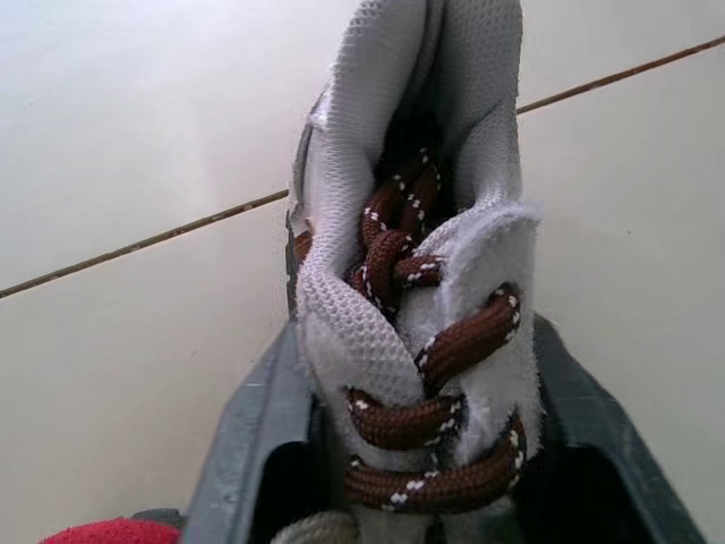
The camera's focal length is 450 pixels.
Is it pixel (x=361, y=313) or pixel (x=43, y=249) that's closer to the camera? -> pixel (x=361, y=313)
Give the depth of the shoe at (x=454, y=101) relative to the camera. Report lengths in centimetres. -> 7.2
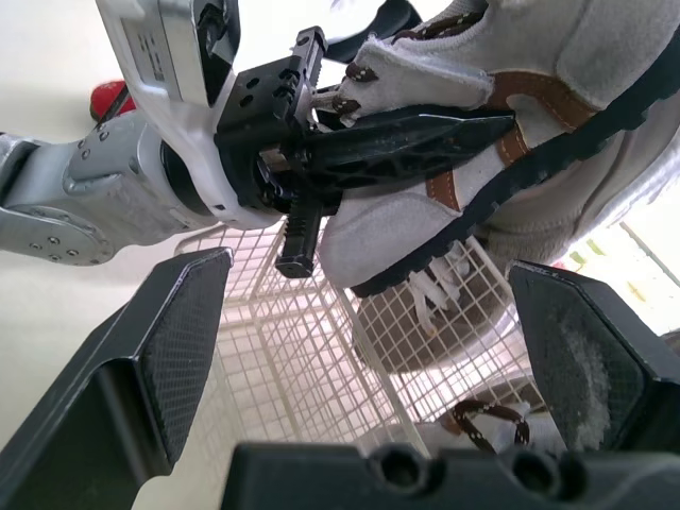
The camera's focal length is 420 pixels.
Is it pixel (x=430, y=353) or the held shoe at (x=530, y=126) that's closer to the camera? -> held shoe at (x=530, y=126)
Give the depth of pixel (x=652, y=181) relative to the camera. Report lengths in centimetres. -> 19.8
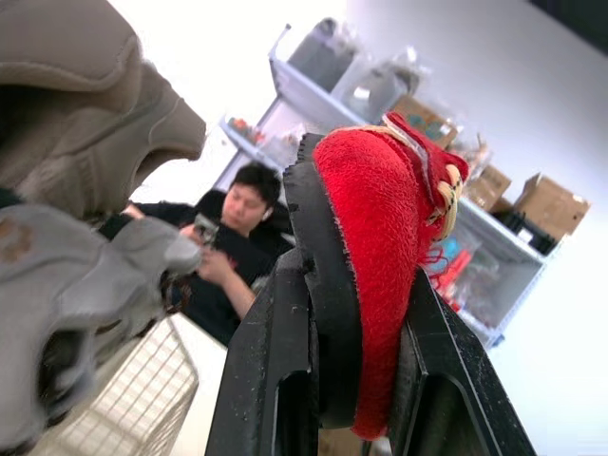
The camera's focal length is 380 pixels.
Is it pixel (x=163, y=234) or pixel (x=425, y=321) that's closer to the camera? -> pixel (x=425, y=321)
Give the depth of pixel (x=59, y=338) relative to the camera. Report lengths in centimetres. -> 14.4
